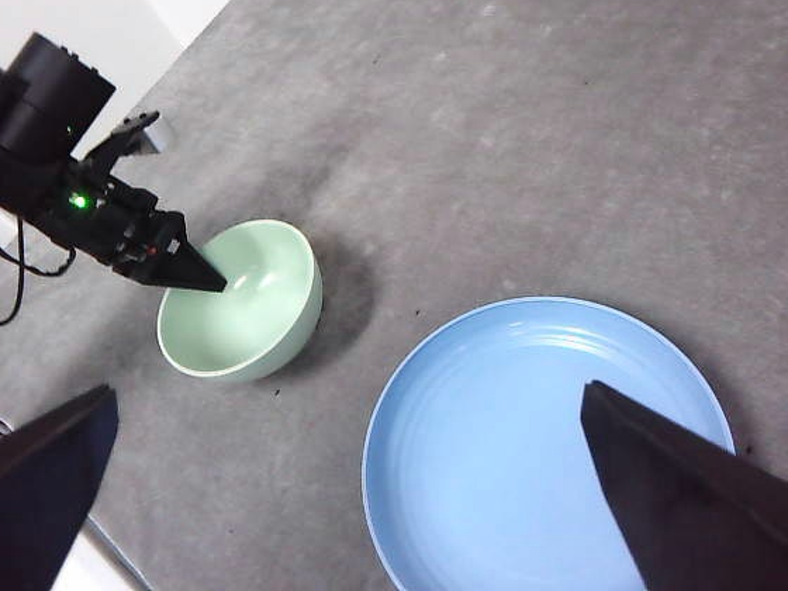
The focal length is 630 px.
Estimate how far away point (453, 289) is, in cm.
46.2
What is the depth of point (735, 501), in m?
0.079
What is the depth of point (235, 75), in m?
0.777
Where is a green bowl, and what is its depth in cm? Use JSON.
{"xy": [235, 334], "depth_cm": 51.2}
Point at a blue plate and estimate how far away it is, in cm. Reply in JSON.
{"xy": [483, 498], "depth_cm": 36.7}
